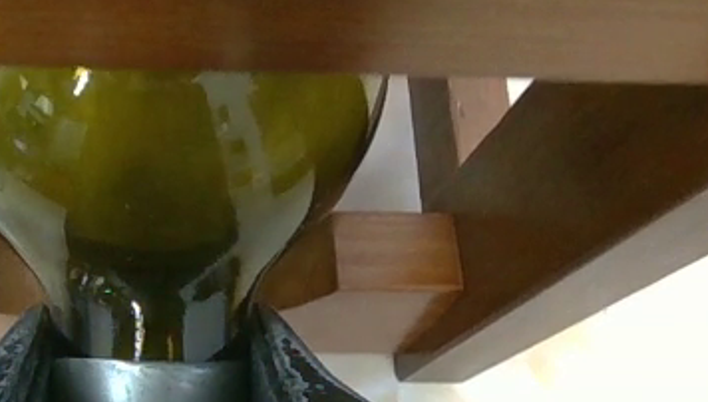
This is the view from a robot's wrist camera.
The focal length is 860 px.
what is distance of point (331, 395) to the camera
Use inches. The estimated depth of point (331, 395) from the camera is 3.9 inches.
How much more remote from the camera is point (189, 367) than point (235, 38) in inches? The camera's distance to point (189, 367) is greater than its distance to point (235, 38) by 1.5 inches.
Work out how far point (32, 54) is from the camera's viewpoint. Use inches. From where the picture was taken, point (32, 54) is about 2.7 inches away.
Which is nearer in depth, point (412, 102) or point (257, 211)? From the camera's viewpoint, the closer of point (412, 102) and point (257, 211) is point (257, 211).
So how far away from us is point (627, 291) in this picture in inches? Seen from the camera, point (627, 291) lies at a depth of 5.2 inches.
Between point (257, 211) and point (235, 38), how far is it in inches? The distance from point (235, 38) to point (257, 211) is 1.8 inches.
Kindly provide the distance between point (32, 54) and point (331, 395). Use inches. Going straight from point (32, 54) to point (331, 395) covers 2.1 inches.
